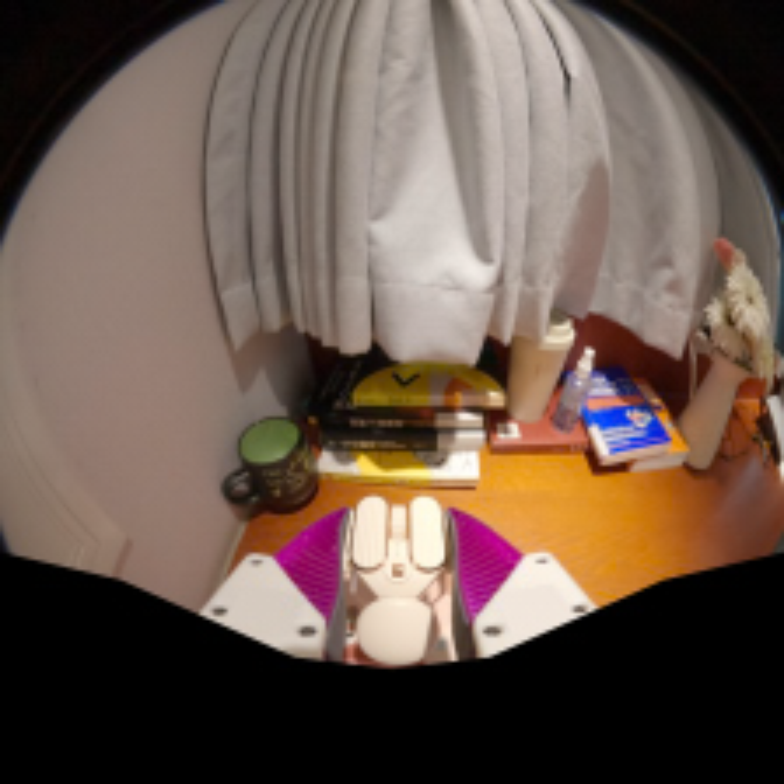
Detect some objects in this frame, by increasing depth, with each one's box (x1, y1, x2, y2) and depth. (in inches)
- black mug: [220, 416, 318, 511], 12.3 in
- book: [581, 368, 672, 466], 14.5 in
- beige tumbler: [508, 312, 574, 424], 14.7 in
- clear spray bottle: [553, 346, 595, 430], 15.2 in
- book: [318, 448, 480, 486], 15.6 in
- book: [318, 427, 486, 452], 15.9 in
- book: [354, 364, 504, 410], 16.2 in
- book: [486, 385, 588, 455], 16.7 in
- book: [308, 346, 483, 430], 16.8 in

